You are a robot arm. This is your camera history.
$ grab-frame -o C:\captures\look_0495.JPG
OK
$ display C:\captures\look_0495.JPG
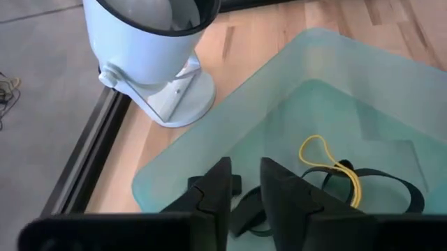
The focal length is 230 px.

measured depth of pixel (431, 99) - 0.24 meters
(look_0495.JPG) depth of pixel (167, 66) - 0.22 meters
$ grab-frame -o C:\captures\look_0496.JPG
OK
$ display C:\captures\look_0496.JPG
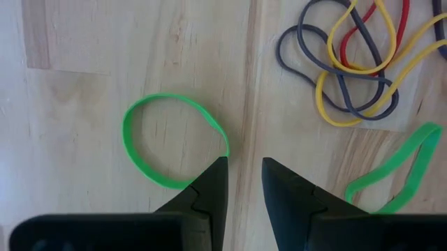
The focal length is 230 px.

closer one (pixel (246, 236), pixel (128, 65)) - pixel (128, 65)
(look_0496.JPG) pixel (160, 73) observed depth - 0.12 meters
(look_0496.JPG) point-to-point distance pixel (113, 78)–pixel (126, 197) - 0.07 meters
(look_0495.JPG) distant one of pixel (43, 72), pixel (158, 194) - pixel (43, 72)
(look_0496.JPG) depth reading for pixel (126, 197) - 0.14 meters
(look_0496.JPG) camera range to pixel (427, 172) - 0.14 meters
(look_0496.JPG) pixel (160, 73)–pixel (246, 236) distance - 0.11 meters
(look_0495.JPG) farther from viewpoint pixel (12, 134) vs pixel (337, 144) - pixel (12, 134)
